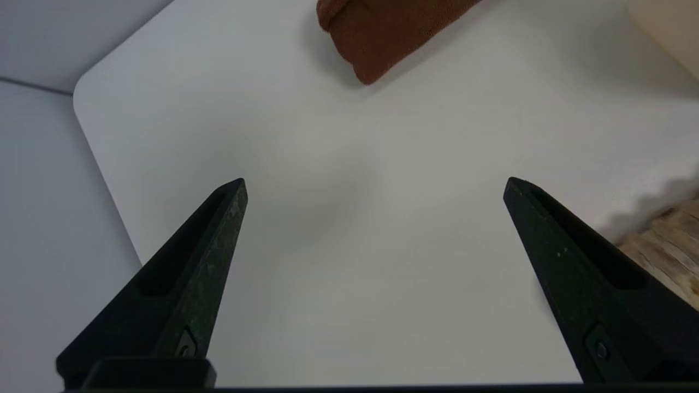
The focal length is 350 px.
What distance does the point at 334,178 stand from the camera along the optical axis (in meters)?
0.292

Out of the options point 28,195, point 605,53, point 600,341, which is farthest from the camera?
point 28,195

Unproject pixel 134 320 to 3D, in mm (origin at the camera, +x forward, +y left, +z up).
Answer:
(68, 42, -24)

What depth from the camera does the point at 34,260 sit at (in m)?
0.278

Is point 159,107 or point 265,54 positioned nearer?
point 265,54

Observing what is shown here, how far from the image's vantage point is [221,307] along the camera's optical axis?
0.330 metres

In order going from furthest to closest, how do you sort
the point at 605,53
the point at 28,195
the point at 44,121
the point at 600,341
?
the point at 44,121
the point at 28,195
the point at 605,53
the point at 600,341

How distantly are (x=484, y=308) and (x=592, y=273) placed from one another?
19.6cm

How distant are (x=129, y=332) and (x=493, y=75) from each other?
0.266m

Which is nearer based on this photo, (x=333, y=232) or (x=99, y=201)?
(x=333, y=232)

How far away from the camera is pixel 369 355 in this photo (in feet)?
0.943

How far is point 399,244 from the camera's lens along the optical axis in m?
0.278

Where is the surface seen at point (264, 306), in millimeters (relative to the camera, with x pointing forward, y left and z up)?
(315, 76, -97)

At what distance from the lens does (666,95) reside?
225 mm

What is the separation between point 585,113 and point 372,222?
0.169 m

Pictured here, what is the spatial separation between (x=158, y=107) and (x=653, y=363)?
0.386m

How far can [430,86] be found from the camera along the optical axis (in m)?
0.268

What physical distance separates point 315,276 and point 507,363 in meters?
0.160

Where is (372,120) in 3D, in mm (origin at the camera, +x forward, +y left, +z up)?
(281, -19, 62)

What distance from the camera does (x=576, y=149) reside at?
9.47 inches

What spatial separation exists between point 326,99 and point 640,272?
9.79 inches

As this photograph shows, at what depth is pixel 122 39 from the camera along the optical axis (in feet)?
1.118

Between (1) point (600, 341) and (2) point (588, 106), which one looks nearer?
(1) point (600, 341)
